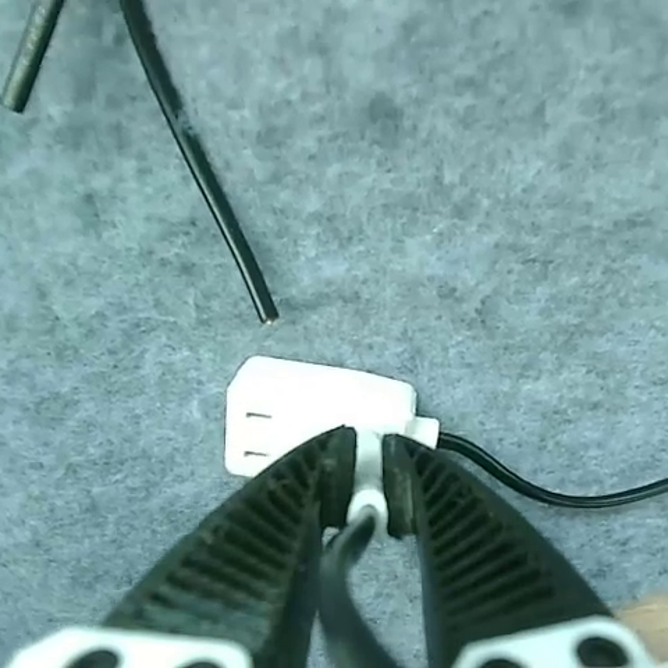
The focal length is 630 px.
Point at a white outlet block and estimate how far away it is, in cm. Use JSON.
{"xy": [313, 397], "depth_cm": 15.8}
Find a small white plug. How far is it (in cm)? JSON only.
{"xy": [365, 487], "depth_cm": 12.1}
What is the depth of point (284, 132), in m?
0.154
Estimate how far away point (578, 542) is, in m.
0.191
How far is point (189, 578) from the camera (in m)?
0.086
